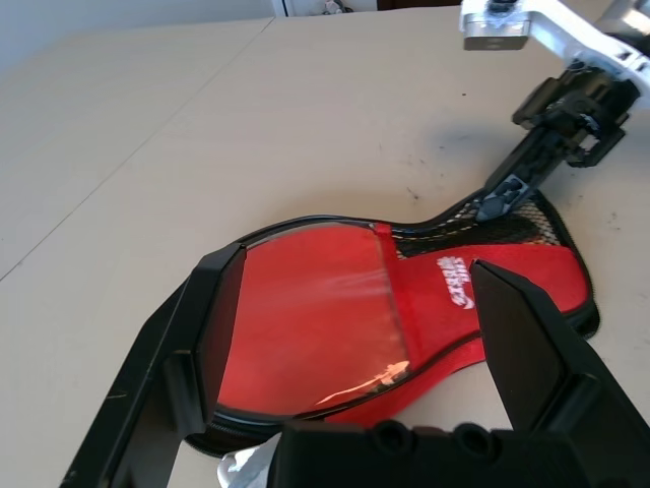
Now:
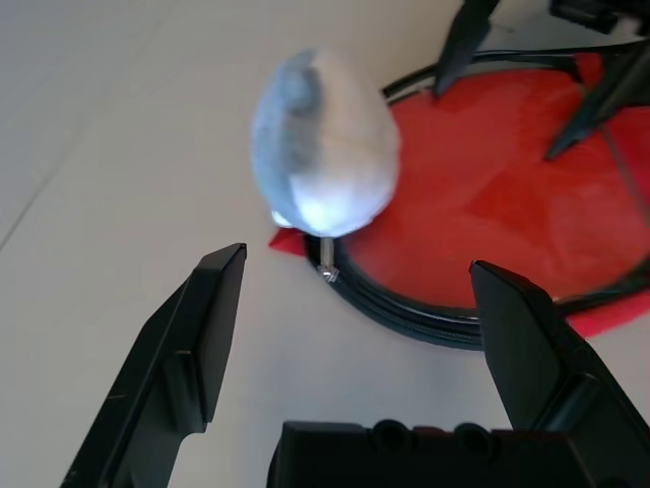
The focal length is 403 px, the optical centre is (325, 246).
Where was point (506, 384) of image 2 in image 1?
on the gripper
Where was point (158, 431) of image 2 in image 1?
on the gripper
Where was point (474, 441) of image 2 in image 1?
on the gripper
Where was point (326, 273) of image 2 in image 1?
hidden
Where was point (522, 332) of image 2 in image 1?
on the gripper
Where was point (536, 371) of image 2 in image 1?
on the gripper
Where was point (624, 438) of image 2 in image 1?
on the gripper
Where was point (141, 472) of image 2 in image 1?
on the gripper
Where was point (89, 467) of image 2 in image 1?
on the gripper
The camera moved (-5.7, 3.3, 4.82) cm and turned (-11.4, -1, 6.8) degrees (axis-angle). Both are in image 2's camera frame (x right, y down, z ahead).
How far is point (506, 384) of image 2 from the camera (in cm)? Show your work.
Match in image 1: it moves with the camera, so can't triangulate
Depth by eye ≈ 10.1 cm
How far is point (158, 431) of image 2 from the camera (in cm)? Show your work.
Match in image 1: it moves with the camera, so can't triangulate
Depth by eye ≈ 7.4 cm
